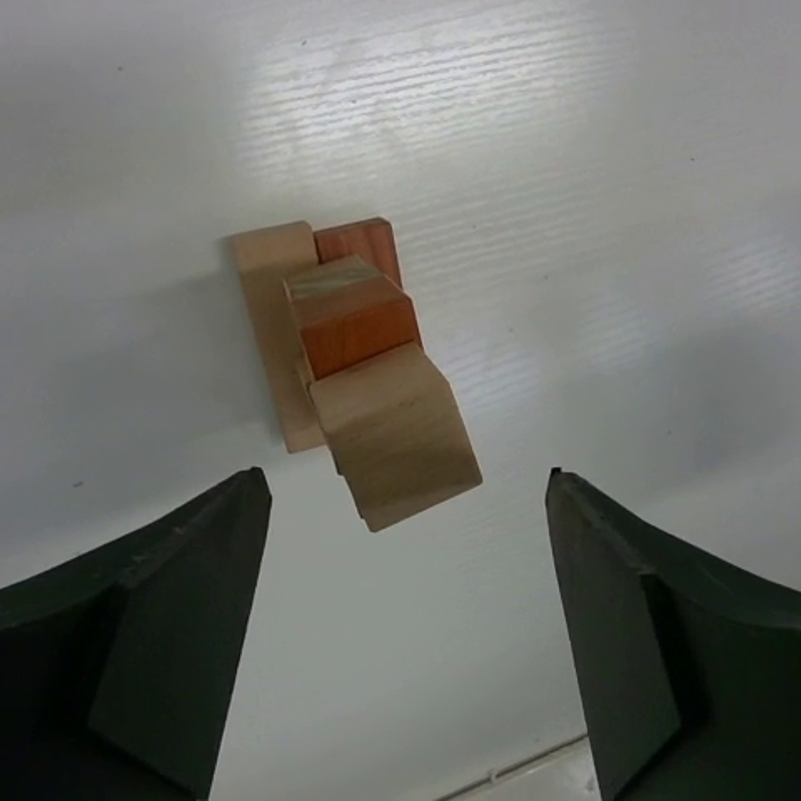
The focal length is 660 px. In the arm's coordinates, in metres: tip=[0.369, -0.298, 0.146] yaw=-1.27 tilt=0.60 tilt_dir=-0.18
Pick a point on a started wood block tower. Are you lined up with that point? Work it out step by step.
Started wood block tower: pixel (357, 391)
Going straight down, the gripper lands at: (389, 460)
Offset right in the picture ≈ -0.006 m
Offset up in the picture ≈ 0.015 m
Picture right, in the arm's axes = (cos(yaw), sin(yaw)) = (cos(-1.27), sin(-1.27)) = (0.296, -0.955)
Picture up, in the arm's axes = (-sin(yaw), cos(yaw)) = (0.955, 0.296)
Move = offset right × picture right + offset up × picture up = -0.006 × (0.296, -0.955) + 0.015 × (0.955, 0.296) = (0.013, 0.010) m
Target = tip + move = (0.369, -0.298) + (0.013, 0.010) = (0.382, -0.288) m
Length of the move = √(0.013² + 0.010²) = 0.016 m
Lined up (within 0.02 m)? 0.016 < 0.02, so yes
